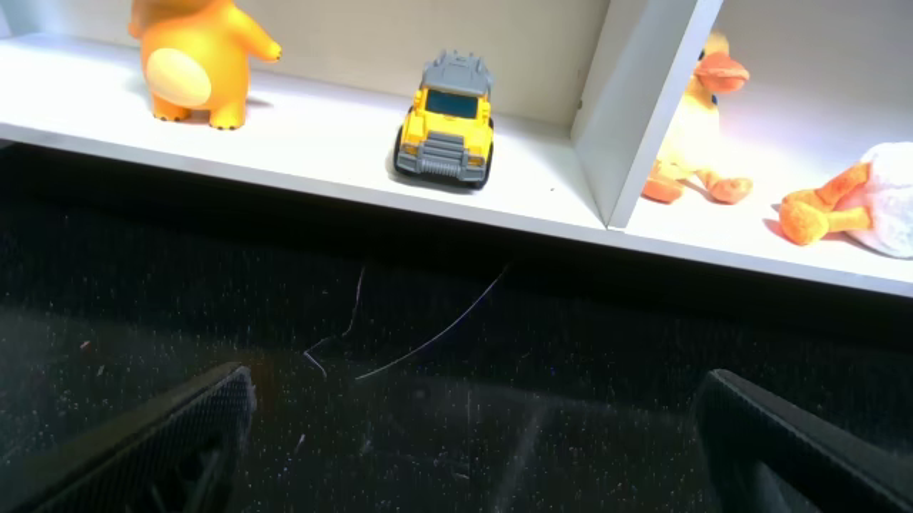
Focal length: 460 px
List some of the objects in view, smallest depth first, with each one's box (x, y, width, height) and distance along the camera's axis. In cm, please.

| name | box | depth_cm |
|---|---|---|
| yellow toy truck | [394, 51, 100, 139] | 28.2 |
| orange toy figure | [128, 0, 153, 130] | 29.6 |
| orange toy figure | [779, 142, 134, 116] | 30.9 |
| yellow duck plush toy | [642, 33, 111, 171] | 33.9 |

